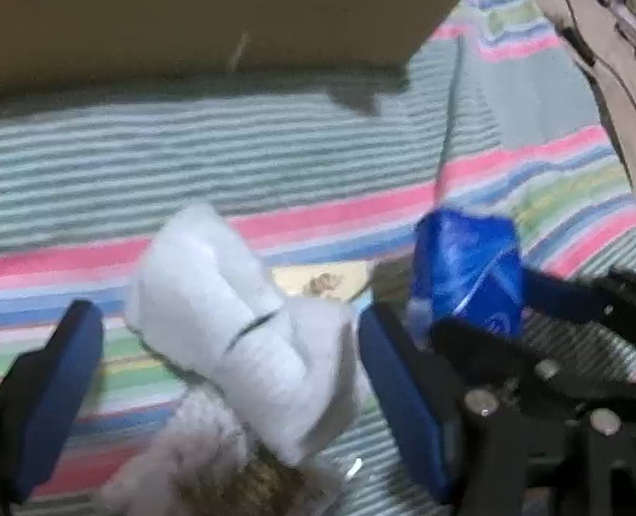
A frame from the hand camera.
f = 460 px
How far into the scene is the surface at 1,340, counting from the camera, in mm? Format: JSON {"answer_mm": 131}
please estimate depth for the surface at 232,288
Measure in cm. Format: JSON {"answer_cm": 14.2}
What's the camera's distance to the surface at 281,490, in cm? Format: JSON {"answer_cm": 14.8}
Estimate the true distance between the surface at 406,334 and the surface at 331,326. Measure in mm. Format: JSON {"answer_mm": 32}
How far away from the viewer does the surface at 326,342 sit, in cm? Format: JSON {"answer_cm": 13.2}
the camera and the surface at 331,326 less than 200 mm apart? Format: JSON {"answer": true}
